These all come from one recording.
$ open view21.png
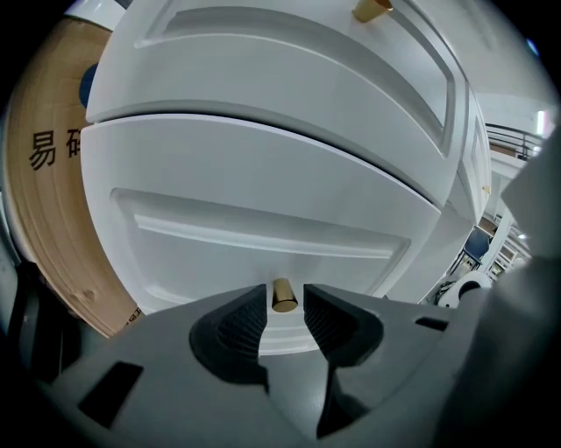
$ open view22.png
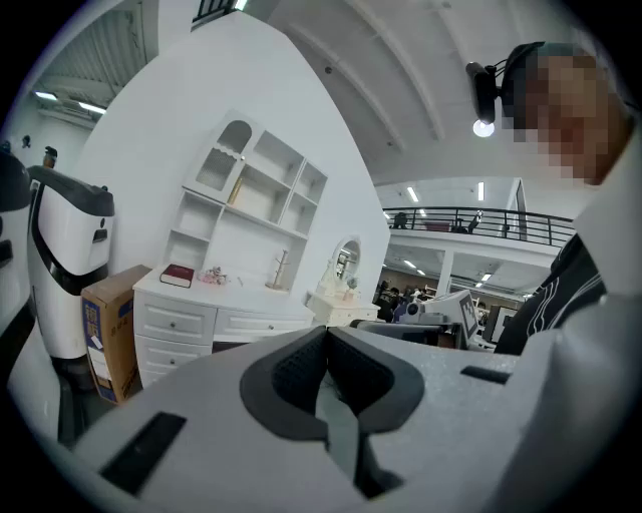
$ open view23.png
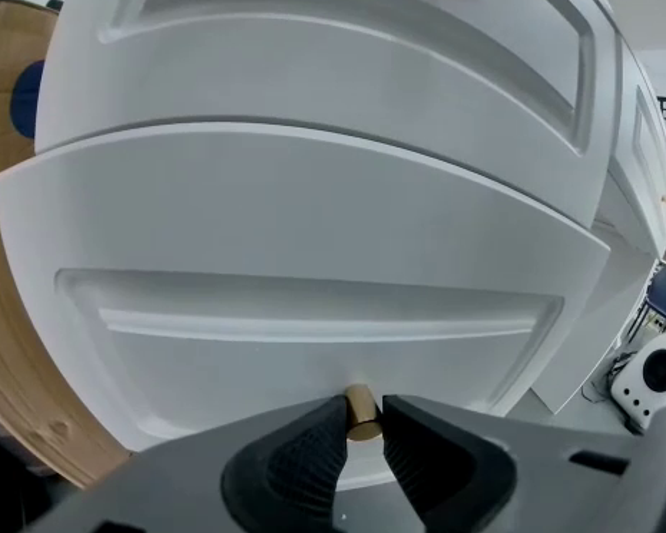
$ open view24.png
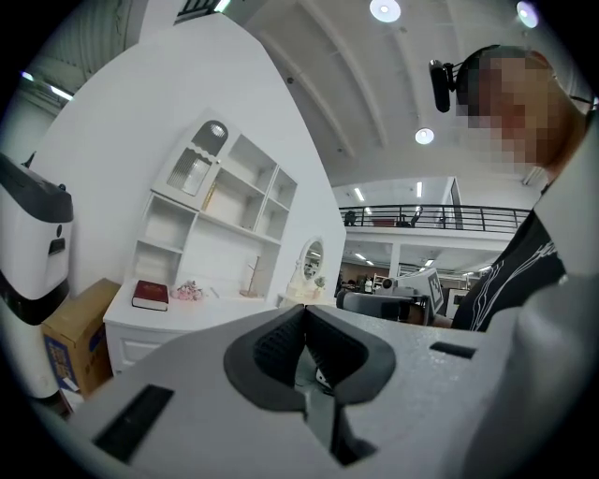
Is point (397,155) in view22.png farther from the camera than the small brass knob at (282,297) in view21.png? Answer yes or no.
Yes.
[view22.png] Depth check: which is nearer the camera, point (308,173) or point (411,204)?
Point (308,173).
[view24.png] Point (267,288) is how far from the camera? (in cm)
116.7 cm.
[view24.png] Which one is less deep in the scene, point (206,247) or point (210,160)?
Point (210,160).
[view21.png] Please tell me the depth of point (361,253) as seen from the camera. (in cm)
11.4 cm.
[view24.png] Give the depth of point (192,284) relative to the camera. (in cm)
66.7 cm.
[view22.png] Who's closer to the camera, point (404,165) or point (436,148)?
Point (436,148).
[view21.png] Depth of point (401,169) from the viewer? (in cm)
7.8 cm.
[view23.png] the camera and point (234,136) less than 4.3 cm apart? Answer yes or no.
No.
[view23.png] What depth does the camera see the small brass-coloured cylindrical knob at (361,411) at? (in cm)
9.1 cm.
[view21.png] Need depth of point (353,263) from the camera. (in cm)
11.9 cm.
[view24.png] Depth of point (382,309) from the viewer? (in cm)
14.9 cm.
